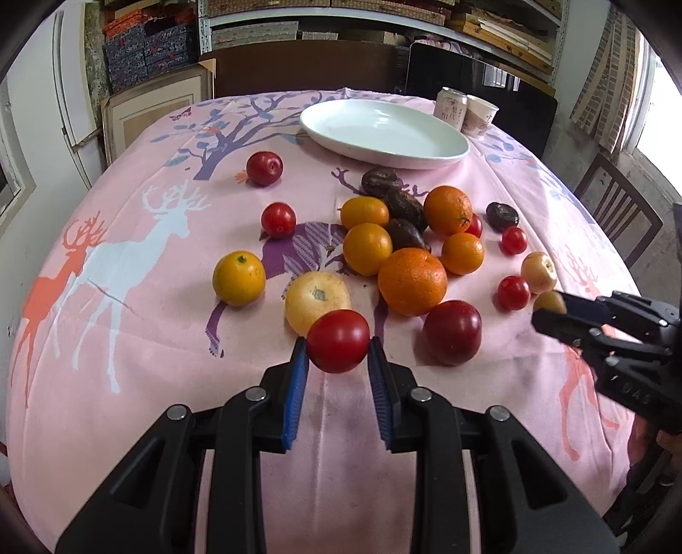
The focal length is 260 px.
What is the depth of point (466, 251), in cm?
18.7
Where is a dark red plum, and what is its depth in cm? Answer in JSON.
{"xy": [453, 331], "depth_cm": 13.7}
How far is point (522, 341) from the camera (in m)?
0.168
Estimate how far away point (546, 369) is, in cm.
15.1
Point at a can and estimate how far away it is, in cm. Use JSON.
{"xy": [451, 107], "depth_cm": 38.6}
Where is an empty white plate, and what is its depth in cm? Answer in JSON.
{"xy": [384, 132], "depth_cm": 36.8}
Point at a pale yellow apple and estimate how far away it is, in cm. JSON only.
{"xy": [313, 298], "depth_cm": 14.9}
